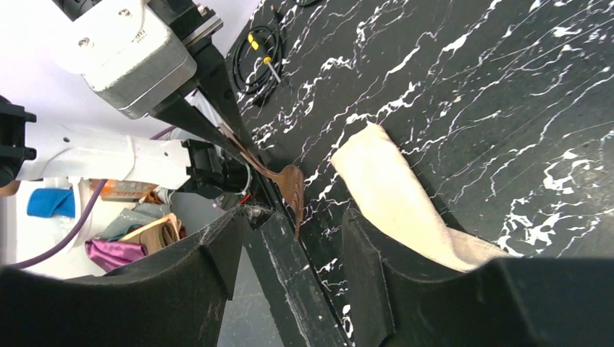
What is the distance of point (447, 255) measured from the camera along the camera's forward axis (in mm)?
322

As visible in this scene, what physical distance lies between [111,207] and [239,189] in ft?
1.441

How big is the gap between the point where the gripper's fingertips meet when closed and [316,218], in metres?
0.346

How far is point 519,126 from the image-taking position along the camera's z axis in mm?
326

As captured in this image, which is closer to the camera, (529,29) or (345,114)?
(529,29)

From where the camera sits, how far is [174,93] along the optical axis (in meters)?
0.191

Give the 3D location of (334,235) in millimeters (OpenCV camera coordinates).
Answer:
(41, 87, 467)

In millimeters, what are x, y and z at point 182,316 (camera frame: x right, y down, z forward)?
(-28, 32, 70)

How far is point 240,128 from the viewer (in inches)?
10.26

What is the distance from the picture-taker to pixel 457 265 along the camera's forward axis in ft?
1.038

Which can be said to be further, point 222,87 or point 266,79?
point 266,79

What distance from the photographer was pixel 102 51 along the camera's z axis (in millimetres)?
126

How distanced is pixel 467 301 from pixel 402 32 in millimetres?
451

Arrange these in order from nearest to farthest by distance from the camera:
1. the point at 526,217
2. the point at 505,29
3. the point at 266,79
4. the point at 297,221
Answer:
the point at 526,217 → the point at 505,29 → the point at 297,221 → the point at 266,79

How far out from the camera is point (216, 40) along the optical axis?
66.5 centimetres

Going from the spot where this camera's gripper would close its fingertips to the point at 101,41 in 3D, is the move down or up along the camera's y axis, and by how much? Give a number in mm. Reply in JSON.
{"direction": "up", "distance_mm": 73}

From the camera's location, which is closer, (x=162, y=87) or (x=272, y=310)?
(x=162, y=87)

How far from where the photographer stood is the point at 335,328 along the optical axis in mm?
455

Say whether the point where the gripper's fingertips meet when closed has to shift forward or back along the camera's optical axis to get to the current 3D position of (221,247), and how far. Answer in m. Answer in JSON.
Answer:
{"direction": "back", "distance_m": 0.047}

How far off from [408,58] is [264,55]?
0.278 metres

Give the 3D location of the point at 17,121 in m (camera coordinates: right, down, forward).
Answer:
(-0.306, -0.058, 0.327)

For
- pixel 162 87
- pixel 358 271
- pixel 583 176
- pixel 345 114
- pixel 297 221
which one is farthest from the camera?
pixel 297 221

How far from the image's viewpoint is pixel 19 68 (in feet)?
1.782

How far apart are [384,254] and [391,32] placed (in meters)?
0.423

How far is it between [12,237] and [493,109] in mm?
2501

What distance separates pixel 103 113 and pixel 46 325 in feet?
2.583

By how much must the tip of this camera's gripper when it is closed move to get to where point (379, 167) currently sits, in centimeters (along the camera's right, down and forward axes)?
(9.9, -2.9, 24.9)
